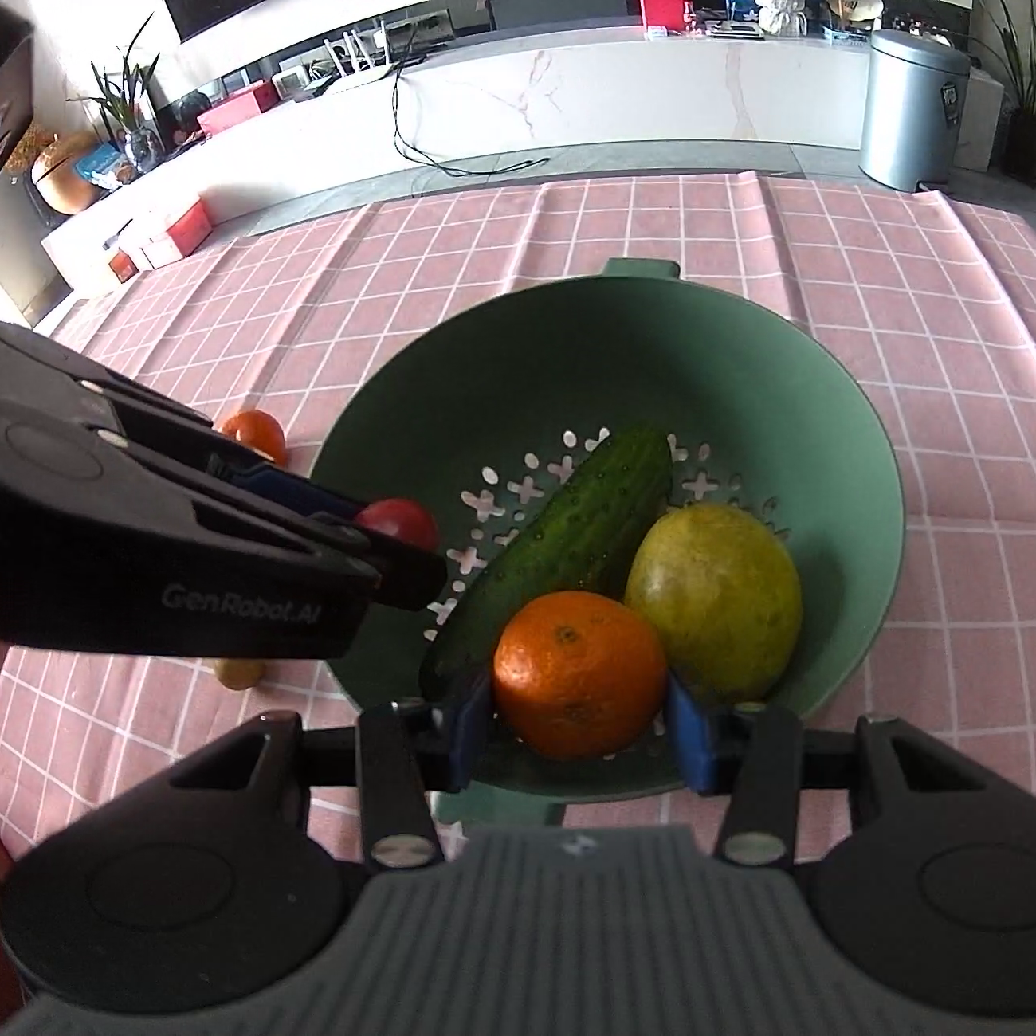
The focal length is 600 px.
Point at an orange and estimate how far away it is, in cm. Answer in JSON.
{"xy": [578, 667], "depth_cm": 12.5}
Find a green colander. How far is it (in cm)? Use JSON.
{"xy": [476, 422], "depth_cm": 25.4}
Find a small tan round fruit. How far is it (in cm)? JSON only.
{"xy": [237, 674], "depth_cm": 22.6}
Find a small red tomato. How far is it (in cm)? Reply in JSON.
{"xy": [401, 519], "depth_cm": 17.1}
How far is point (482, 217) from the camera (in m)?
0.424
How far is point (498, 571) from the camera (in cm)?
20.1
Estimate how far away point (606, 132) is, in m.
1.328
